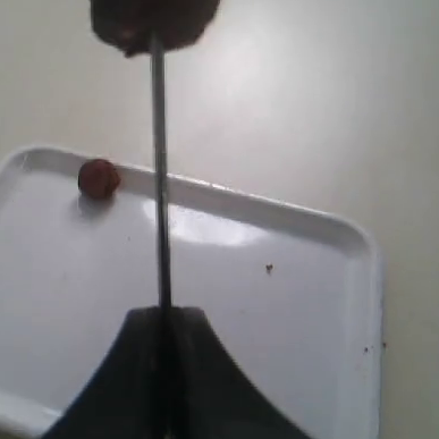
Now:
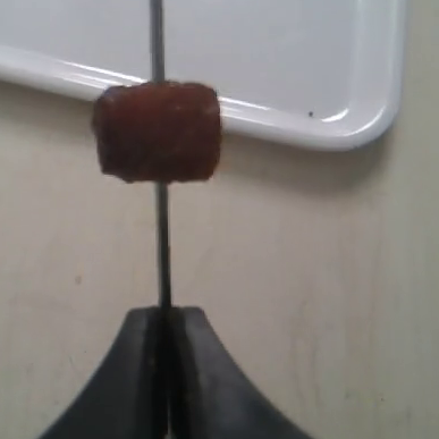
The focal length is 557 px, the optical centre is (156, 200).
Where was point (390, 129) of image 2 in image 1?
out of view
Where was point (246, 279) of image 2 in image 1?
out of view
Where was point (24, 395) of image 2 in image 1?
out of view
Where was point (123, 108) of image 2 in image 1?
moved
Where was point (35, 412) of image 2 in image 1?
out of view
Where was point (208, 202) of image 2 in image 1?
out of view
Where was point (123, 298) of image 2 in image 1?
out of view
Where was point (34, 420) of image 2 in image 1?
out of view
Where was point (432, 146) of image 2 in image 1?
out of view
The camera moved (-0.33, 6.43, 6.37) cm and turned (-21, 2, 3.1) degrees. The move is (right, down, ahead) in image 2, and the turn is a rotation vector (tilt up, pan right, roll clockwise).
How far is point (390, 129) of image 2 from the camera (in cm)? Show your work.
In image 1: out of view, so can't triangulate
Depth ≈ 23.0 cm
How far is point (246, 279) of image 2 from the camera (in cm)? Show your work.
In image 1: out of view, so can't triangulate
Depth ≈ 20.4 cm
